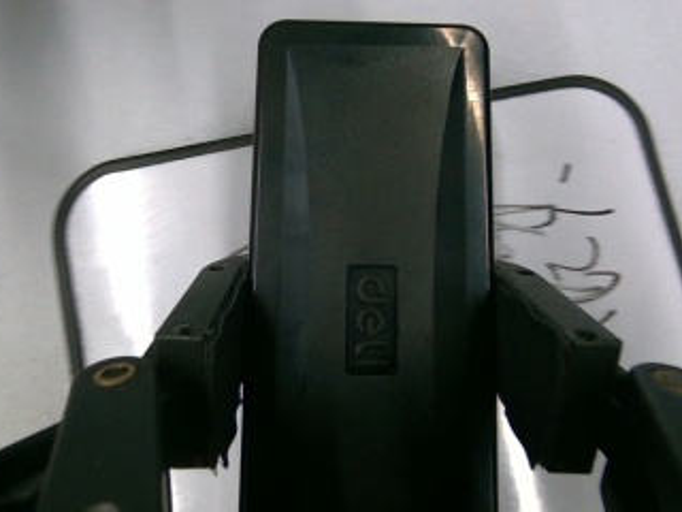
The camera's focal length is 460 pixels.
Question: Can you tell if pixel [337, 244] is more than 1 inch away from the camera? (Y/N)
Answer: Y.

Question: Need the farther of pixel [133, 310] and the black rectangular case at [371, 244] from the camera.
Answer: Pixel [133, 310].

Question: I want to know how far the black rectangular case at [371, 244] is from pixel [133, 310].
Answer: 2.8 inches.

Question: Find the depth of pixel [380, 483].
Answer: 3.1 inches.

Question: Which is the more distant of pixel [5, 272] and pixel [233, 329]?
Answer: Pixel [5, 272].

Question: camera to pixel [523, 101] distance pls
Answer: 5.2 inches.

